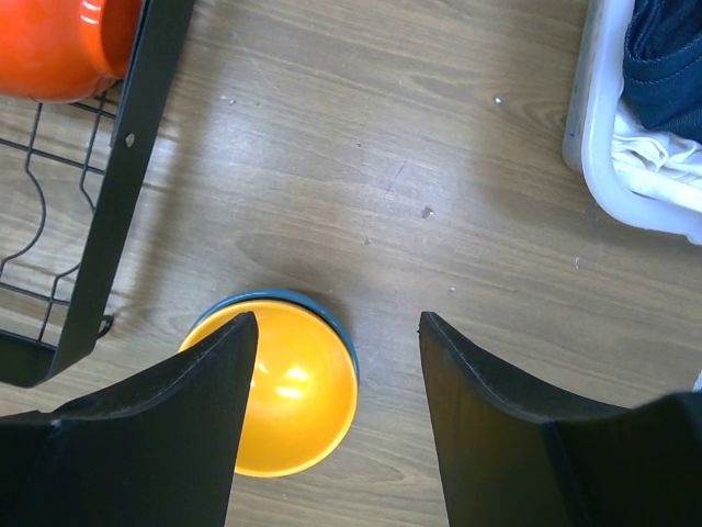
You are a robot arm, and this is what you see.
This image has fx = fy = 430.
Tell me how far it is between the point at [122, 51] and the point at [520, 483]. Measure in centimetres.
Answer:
It comes to 26.4 cm.
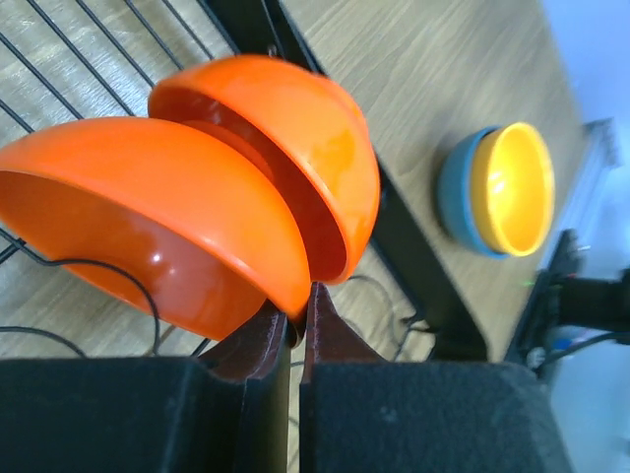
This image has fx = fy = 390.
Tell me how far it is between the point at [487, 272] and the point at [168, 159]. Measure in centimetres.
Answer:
It comes to 38.7 cm.
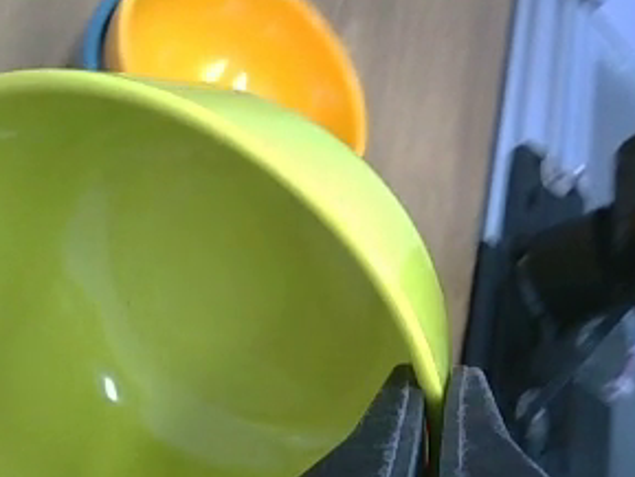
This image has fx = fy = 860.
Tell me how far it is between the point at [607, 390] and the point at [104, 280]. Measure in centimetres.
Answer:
It comes to 42.7 cm.
